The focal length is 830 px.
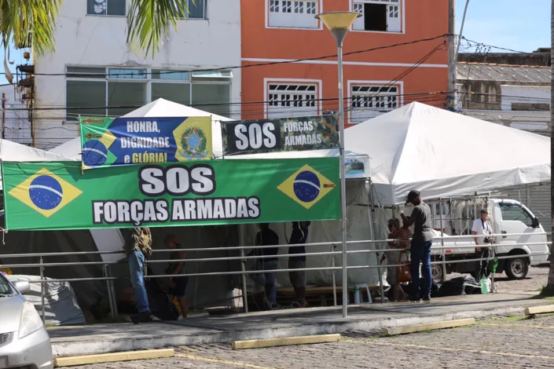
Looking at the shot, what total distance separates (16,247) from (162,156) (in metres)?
3.36

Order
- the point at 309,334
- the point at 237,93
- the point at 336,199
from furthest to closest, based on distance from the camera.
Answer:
the point at 237,93 → the point at 336,199 → the point at 309,334

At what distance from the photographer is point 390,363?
8.62m

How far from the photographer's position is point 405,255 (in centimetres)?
1542

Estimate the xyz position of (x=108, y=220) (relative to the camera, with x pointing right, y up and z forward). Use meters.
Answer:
(-2.51, -0.53, 12.39)

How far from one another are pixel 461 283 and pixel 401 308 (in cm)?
272

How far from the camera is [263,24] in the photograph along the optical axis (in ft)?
94.2

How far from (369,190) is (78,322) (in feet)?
17.7

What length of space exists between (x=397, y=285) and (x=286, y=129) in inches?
158

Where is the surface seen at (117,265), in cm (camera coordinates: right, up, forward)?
(-274, -140, 1431)

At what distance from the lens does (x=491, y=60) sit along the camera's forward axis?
131 ft

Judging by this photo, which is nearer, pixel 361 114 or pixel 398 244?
pixel 398 244

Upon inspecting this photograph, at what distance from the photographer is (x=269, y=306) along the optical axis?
14.3 m

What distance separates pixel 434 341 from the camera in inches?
408

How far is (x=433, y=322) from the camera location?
12.0 meters

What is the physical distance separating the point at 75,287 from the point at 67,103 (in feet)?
44.9

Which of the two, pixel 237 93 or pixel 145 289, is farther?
pixel 237 93

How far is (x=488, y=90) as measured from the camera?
1303 inches

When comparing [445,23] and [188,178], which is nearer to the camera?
[188,178]

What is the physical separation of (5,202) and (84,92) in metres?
15.5

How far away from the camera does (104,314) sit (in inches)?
547

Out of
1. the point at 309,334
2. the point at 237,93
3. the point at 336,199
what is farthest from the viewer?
the point at 237,93

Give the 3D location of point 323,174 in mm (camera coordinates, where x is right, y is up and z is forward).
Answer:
(749, 159, 13453)
